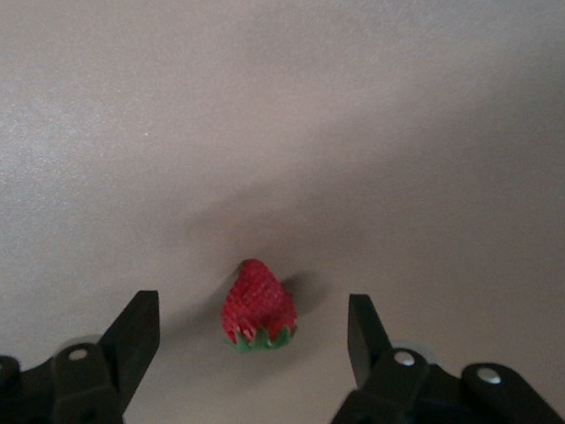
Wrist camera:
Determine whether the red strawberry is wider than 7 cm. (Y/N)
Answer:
N
